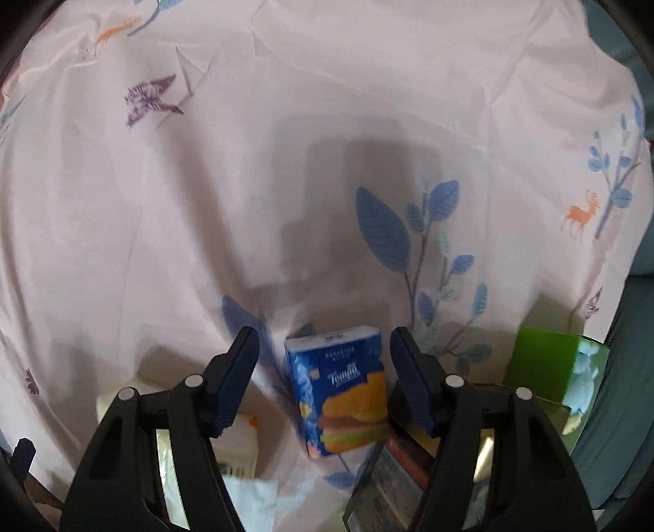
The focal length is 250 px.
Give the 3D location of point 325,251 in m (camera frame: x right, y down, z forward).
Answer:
(-0.002, -0.010, 0.144)

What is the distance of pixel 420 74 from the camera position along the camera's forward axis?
0.156 metres

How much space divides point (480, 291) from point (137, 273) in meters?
0.233

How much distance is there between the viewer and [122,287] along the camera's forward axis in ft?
0.378

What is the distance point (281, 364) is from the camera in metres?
0.132

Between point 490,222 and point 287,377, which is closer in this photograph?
point 287,377

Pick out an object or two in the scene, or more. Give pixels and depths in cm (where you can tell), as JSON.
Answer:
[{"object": "small blue pocket-tissue pack", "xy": [339, 389], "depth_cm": 12.0}, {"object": "green box", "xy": [548, 364]}]

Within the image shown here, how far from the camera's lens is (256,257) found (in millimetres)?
134

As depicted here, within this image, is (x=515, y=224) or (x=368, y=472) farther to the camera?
(x=515, y=224)

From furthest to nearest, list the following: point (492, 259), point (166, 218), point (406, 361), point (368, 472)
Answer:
point (492, 259)
point (368, 472)
point (166, 218)
point (406, 361)

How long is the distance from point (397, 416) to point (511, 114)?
0.282 meters

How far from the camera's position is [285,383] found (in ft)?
0.429

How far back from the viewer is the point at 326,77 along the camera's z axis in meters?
0.148

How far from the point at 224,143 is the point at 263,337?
11.7cm

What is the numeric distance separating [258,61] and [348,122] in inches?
3.50

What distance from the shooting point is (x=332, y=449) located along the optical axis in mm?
115

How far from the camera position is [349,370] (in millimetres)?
123

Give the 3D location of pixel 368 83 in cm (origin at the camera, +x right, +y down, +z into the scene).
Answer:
(3.1, -14.3, 15.4)
